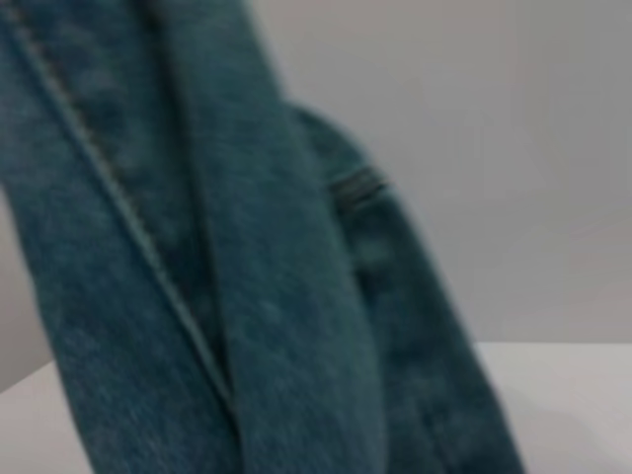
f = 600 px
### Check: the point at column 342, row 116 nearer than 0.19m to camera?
no

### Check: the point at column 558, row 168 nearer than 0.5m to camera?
yes

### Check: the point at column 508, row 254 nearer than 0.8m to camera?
yes

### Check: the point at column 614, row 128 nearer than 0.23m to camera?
no

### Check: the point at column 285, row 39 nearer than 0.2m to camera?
no

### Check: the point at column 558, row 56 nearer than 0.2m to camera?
no

